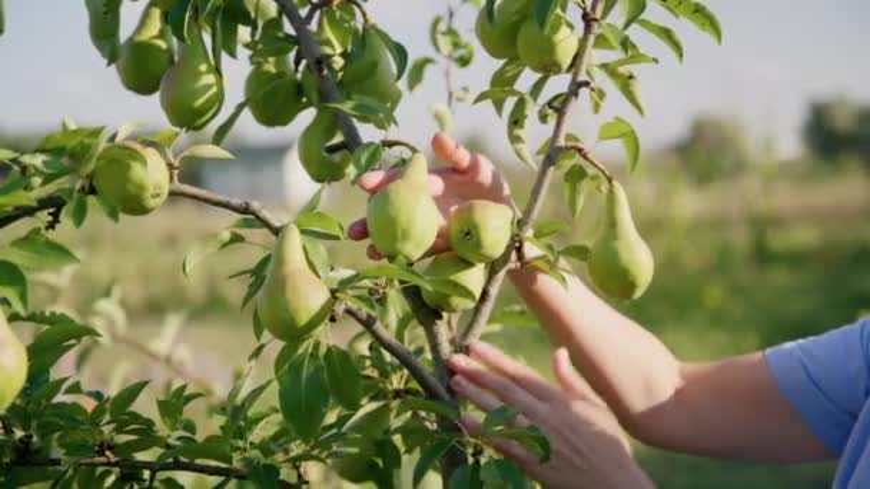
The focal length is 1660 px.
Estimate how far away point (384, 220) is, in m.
1.26
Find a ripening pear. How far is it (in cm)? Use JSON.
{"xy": [620, 252], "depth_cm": 139.1}
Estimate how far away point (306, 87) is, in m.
1.38
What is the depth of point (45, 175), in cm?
126.5
